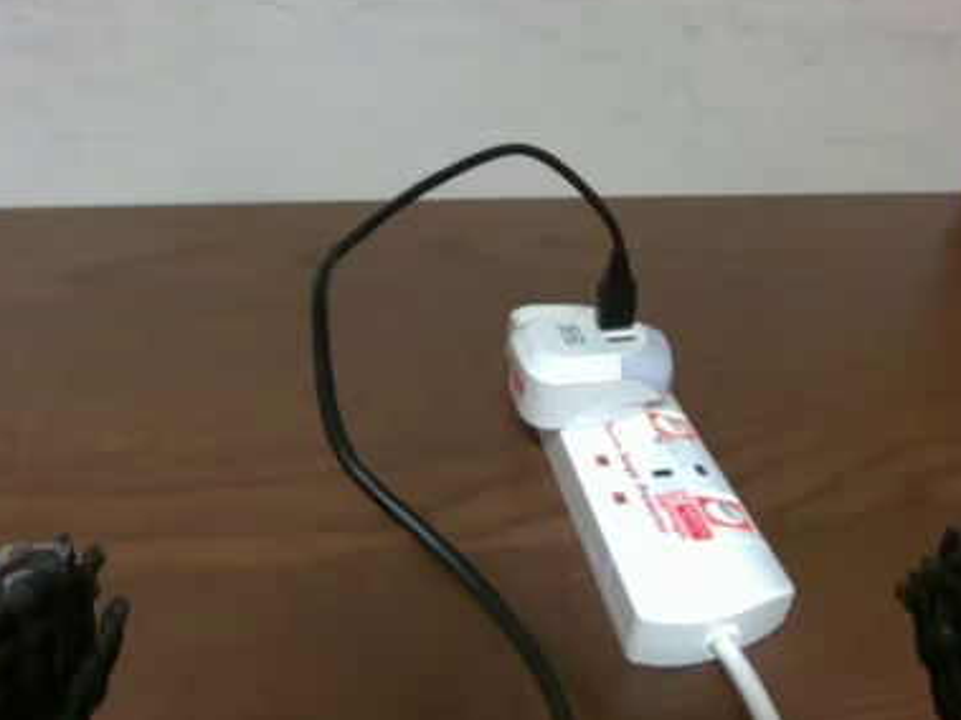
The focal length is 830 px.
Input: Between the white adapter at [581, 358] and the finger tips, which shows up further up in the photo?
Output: the white adapter at [581, 358]
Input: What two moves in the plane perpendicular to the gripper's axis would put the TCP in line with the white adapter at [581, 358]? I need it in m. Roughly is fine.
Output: right: 0.04 m; down: 0.09 m
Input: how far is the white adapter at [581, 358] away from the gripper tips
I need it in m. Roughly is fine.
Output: 0.26 m
